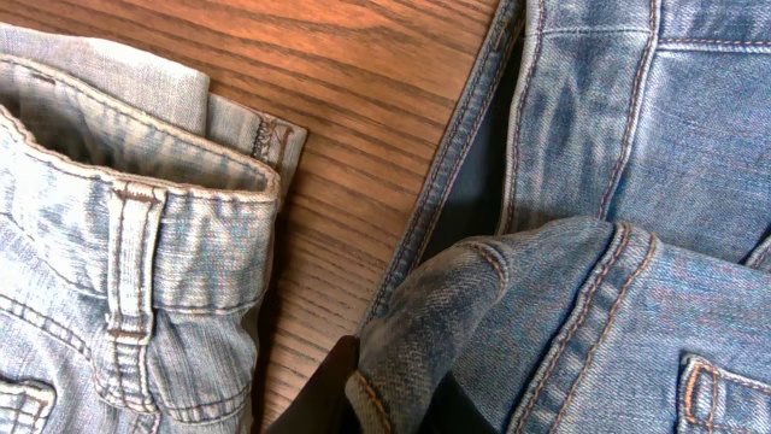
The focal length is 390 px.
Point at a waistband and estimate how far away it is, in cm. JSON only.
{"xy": [205, 209], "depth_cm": 11.0}
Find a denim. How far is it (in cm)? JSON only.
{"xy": [140, 204], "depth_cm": 10.3}
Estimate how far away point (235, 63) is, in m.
0.154
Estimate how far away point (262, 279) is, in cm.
12.8
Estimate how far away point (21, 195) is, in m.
0.112
